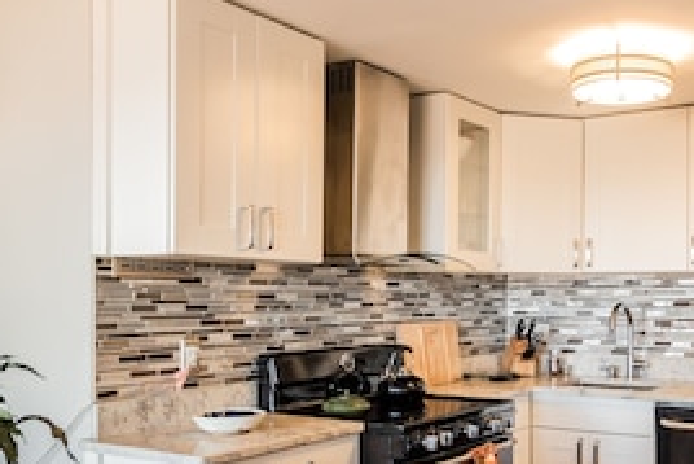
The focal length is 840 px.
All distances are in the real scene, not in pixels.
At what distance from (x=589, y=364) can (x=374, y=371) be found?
1.26m

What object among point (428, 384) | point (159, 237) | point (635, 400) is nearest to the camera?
point (159, 237)

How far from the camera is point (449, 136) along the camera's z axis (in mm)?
3821

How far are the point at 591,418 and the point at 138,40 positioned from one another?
89.0 inches

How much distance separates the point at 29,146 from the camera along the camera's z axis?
122 inches

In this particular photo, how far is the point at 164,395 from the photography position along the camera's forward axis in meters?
2.99

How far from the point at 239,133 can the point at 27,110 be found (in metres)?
0.73

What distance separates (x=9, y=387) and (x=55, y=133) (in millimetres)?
864

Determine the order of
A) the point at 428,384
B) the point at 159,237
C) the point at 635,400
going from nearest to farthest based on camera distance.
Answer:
1. the point at 159,237
2. the point at 635,400
3. the point at 428,384

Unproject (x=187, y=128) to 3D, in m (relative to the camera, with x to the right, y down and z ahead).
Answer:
(-0.45, -0.30, 2.75)

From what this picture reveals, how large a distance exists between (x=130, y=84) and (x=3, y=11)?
2.17ft

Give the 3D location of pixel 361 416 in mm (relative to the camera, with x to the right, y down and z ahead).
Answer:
(57, 681, 3100)

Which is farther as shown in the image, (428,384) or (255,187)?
(428,384)

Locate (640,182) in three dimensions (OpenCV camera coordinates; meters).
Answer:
(1.38, -0.24, 3.84)

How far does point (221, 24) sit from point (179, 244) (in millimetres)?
707

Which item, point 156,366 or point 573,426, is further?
point 573,426

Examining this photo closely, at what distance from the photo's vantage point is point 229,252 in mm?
2843

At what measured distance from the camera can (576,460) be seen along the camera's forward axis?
11.6 ft

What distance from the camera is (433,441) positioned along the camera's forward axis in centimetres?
291

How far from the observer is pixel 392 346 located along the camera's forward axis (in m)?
3.85

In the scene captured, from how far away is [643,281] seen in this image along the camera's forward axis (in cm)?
408

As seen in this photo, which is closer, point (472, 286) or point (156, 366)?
point (156, 366)

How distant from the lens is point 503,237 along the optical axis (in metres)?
4.11
